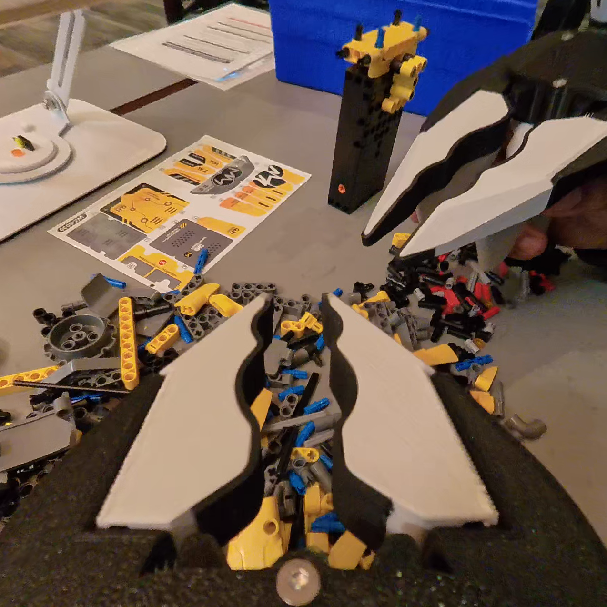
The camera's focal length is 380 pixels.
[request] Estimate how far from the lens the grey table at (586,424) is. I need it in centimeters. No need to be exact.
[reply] About 22 centimeters.
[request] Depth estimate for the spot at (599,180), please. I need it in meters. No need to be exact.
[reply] Maybe 0.21 meters.
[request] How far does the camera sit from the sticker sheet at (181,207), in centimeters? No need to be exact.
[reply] Close to 34 centimeters.
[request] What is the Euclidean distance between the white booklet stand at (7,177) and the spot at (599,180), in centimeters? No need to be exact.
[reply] It's about 43 centimeters.
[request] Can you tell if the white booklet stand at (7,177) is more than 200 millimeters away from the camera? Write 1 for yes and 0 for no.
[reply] 1
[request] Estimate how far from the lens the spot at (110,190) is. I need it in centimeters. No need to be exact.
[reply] The depth is 35 centimeters.
